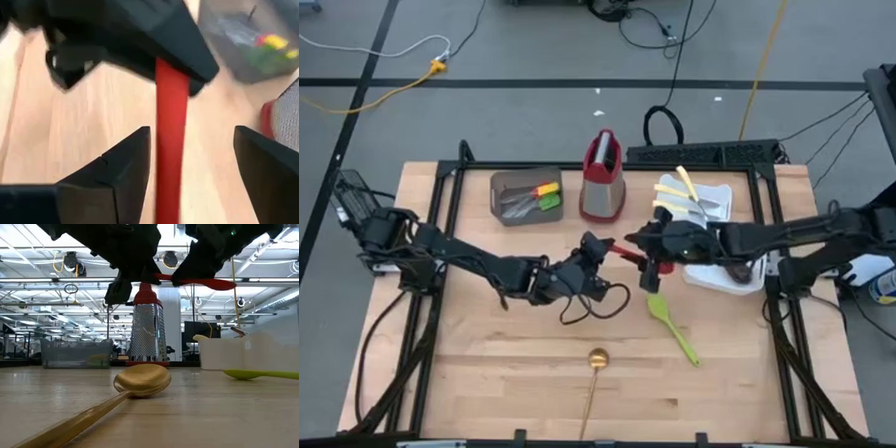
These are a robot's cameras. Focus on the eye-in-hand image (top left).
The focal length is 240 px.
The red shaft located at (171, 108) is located 0.6 in from the end effector's fingertips.
